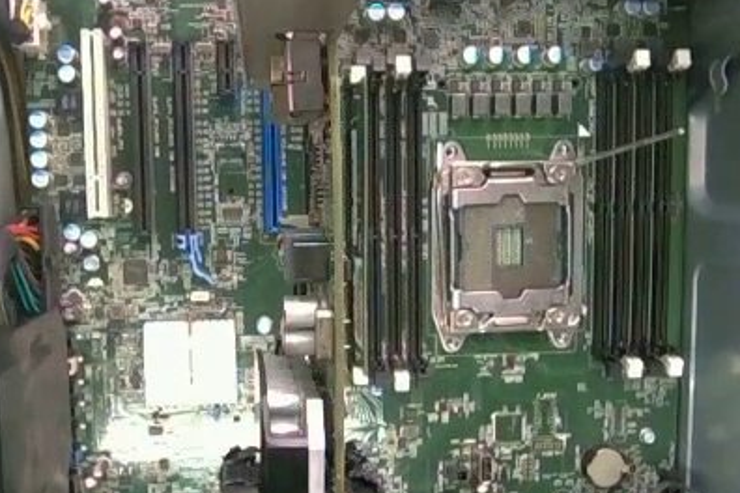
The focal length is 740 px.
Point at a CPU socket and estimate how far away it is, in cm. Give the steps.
Location: (507, 221)
Endpoints: (507, 161), (507, 333)
Size in the image = 333 - 161 = 172 px
True size ≈ 8.4 cm
Depth = focal length * true size / size in the image = 740 * 8.4 / 172 = 36.1 cm
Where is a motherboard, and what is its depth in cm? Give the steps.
Location: (511, 73)
Endpoints: (61, 237), (683, 207)
Size in the image = sqrt((683 - 61)^2 + (237 - 207)^2) = 623 px
True size ≈ 30.5 cm
Depth = focal length * true size / size in the image = 740 * 30.5 / 623 = 36.2 cm
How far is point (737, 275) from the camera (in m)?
0.33
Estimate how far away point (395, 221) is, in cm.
35.7
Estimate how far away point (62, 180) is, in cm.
34.9
